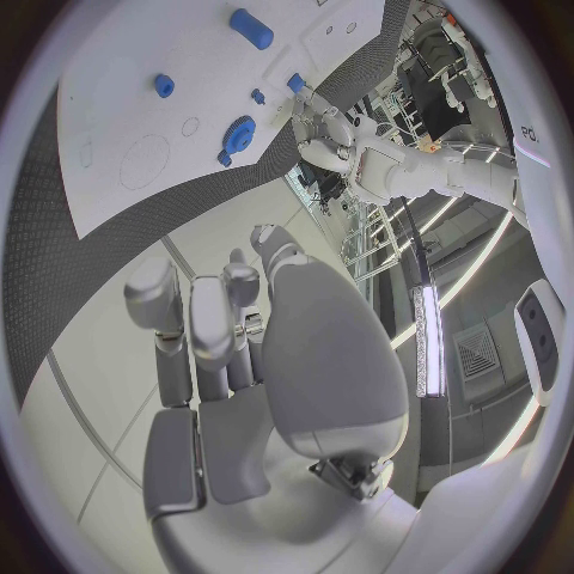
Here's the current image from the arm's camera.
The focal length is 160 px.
### If I'm looking through this camera, how far away is pixel (x=229, y=203)?
110.7 cm

### Pixel (x=217, y=138) — depth?
20.3 cm

### Which object lies further away from the lens, pixel (x=159, y=178) or pixel (x=182, y=127)?
pixel (x=159, y=178)

### Between pixel (x=182, y=127) and pixel (x=217, y=138), what's the distance?
7.9 cm

### Who's closer to the camera, pixel (x=221, y=239) or pixel (x=266, y=158)?
pixel (x=266, y=158)

### How far off is pixel (x=190, y=152) from whoever took this picture?
18.5 cm

### Please determine how far apart pixel (x=266, y=158) and pixel (x=221, y=239) are.
72.0 cm

### If you stretched a string from pixel (x=229, y=203) straight to pixel (x=159, y=178), how long would it be?
102.6 cm

